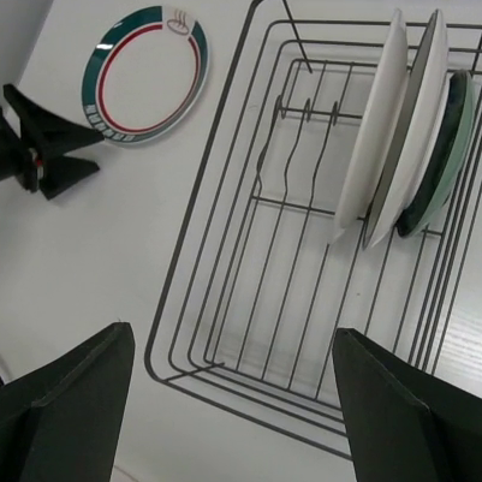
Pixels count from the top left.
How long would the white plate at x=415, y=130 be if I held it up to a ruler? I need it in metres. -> Maybe 0.159 metres.
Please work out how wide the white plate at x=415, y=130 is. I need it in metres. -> Around 0.028 metres, I'd say.
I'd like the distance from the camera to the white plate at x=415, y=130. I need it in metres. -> Around 0.334 metres.
